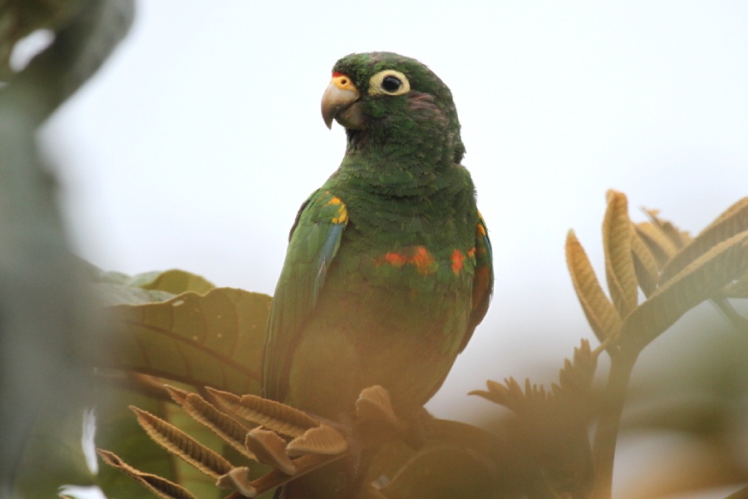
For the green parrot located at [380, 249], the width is 4.5in.
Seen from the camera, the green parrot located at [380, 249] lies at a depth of 24.2in.
